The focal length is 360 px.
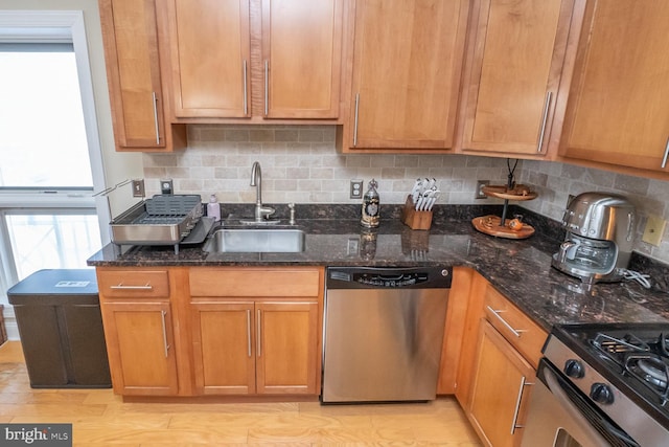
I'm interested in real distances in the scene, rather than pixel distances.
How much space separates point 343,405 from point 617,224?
1.57 meters

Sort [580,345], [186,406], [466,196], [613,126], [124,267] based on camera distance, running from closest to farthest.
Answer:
1. [580,345]
2. [613,126]
3. [124,267]
4. [186,406]
5. [466,196]

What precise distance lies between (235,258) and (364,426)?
1099 mm

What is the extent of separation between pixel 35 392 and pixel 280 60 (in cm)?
224

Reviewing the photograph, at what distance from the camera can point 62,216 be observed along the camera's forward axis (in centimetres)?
237

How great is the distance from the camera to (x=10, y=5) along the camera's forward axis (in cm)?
192

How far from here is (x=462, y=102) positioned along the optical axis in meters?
1.85

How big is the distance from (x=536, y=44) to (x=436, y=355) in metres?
1.52

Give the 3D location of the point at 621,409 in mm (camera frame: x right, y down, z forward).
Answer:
(733, 475, 929)

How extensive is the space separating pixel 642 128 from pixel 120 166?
8.18ft

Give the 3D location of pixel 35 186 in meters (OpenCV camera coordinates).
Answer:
(-1.90, -0.23, 2.31)

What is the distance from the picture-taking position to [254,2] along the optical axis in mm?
1657

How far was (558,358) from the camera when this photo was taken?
1.14 m

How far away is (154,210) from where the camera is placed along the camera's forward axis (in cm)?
202

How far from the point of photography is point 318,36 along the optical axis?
5.64ft

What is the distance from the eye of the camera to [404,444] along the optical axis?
1788 mm

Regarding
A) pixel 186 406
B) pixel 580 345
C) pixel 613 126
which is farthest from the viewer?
pixel 186 406

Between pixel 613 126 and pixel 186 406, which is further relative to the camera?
pixel 186 406

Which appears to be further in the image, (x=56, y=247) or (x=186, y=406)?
(x=56, y=247)

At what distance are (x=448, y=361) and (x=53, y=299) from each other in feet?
6.88

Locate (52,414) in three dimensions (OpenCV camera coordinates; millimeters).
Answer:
(-1472, 994, 1899)

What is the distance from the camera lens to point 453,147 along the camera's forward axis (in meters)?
1.93

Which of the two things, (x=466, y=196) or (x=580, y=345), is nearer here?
(x=580, y=345)
